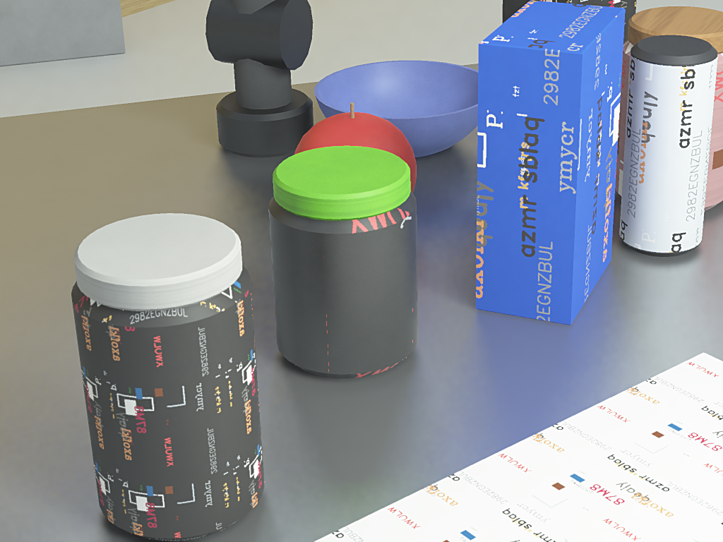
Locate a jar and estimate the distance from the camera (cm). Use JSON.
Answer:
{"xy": [344, 260], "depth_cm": 73.3}

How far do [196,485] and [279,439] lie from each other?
0.324 feet

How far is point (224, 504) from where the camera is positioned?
25.04 inches

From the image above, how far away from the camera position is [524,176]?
2.592 feet

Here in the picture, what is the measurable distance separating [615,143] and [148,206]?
341 mm

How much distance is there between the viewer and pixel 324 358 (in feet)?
2.497

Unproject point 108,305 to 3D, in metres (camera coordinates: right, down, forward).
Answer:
(-0.108, 0.015, 0.592)

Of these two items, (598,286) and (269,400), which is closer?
(269,400)

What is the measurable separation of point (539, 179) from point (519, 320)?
0.297 ft

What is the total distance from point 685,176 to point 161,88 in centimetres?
247.0

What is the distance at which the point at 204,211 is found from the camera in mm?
986

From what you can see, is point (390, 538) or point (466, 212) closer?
point (390, 538)

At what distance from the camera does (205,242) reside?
2.015 ft

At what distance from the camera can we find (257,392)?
0.645 m

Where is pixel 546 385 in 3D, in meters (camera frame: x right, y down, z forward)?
(0.101, 0.062, 0.758)

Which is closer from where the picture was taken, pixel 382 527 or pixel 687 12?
pixel 382 527

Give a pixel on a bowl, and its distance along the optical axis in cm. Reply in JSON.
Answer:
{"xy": [408, 99], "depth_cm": 113.5}

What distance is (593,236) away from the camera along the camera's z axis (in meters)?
0.838

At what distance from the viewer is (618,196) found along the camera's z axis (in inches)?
38.96
